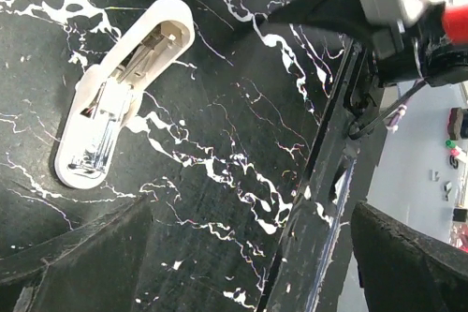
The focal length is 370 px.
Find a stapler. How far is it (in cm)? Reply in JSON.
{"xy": [109, 91], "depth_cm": 19.7}
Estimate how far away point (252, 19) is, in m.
0.316
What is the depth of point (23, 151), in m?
0.185
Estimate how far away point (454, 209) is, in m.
0.785
